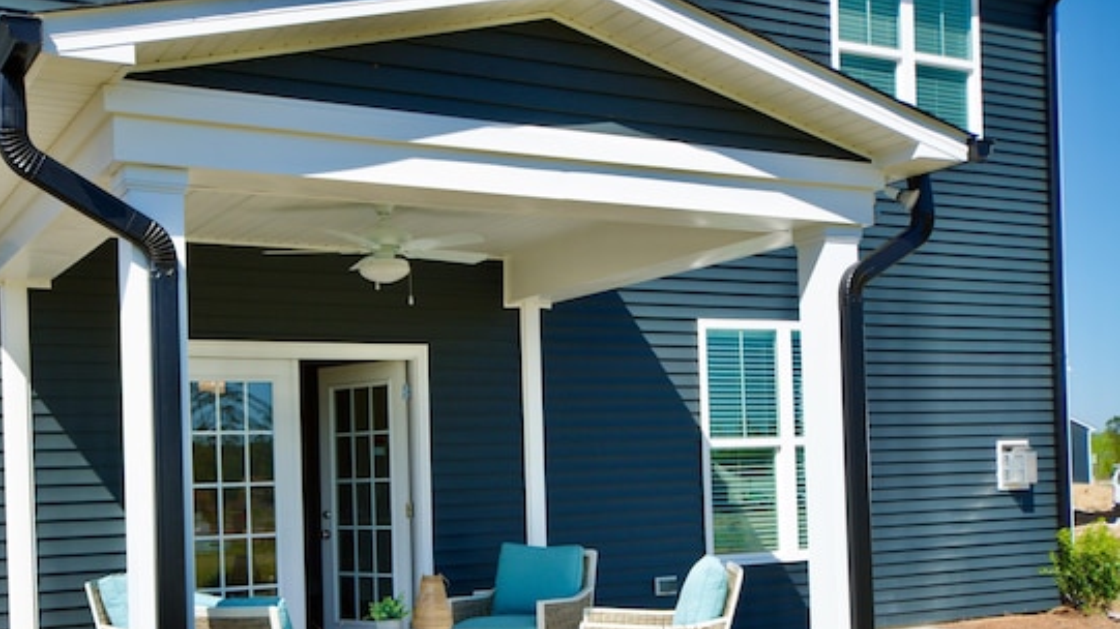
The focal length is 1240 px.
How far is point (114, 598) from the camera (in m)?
5.77
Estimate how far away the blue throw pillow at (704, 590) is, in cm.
572.7
